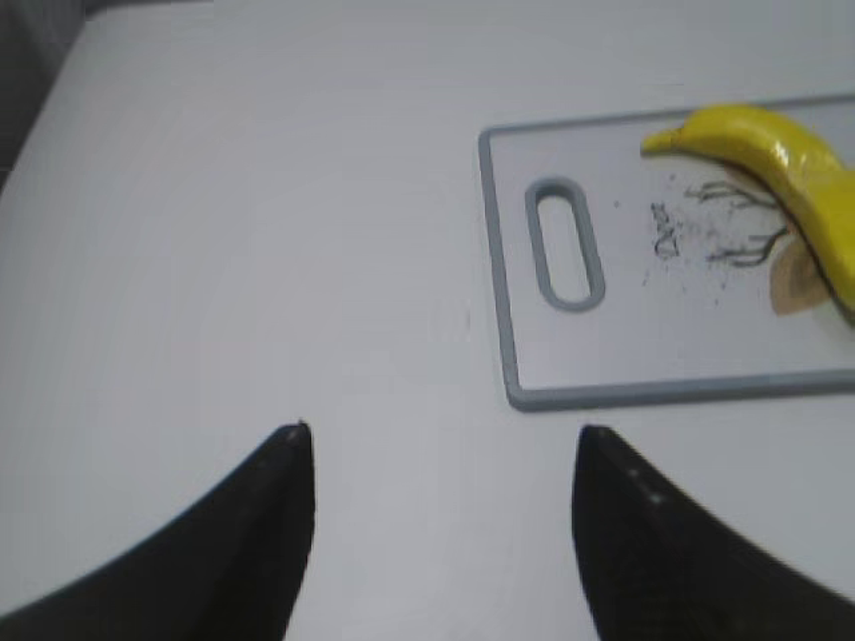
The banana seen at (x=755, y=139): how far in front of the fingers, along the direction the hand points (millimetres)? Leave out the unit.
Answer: 335
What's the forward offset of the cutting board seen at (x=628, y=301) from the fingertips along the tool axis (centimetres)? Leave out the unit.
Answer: 27.1
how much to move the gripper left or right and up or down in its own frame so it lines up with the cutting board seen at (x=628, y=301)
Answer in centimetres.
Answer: 11.5 right and 6.6 down
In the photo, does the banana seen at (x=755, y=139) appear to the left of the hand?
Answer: no
